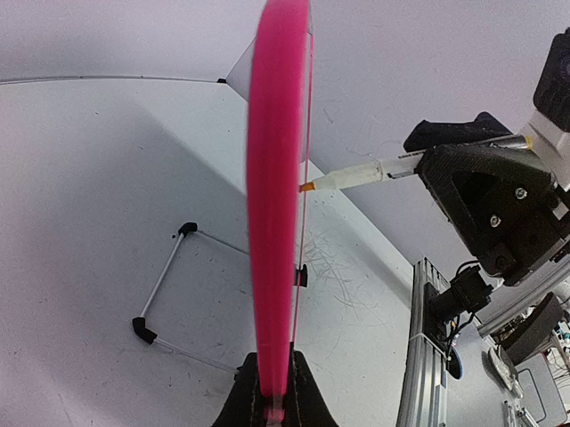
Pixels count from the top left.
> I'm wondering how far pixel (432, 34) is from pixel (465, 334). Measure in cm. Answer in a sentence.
Measured point to point, pixel (465, 334) and pixel (432, 34) are 76.5 cm apart.
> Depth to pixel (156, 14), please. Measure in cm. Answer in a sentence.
In this image, the depth of pixel (156, 14) is roughly 46.2 cm.
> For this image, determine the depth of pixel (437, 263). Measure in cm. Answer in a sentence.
The range from the camera to pixel (437, 263) is 73.2 cm.
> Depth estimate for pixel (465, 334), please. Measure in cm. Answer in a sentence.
Pixel (465, 334) has a depth from the camera of 65.4 cm.
